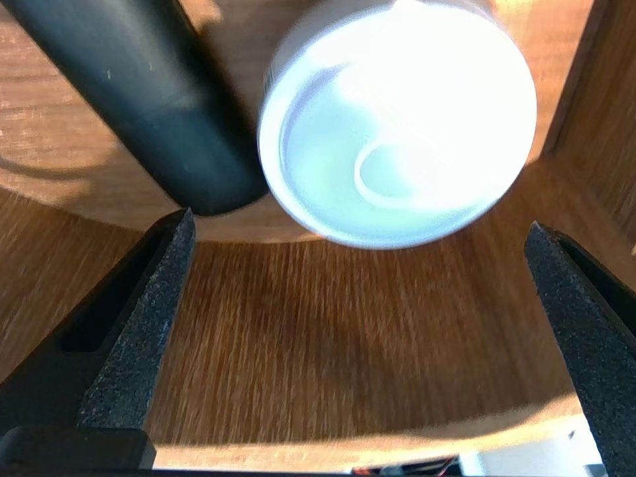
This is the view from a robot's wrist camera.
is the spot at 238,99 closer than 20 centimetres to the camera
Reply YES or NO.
YES
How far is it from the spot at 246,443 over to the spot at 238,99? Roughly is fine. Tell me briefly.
Best guess: 13 centimetres.
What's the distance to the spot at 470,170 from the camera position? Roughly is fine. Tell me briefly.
About 12 centimetres from the camera.
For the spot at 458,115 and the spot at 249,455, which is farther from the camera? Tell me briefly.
Farther: the spot at 249,455
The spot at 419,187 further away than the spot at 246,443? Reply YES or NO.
NO
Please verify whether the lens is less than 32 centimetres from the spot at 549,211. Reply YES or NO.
YES
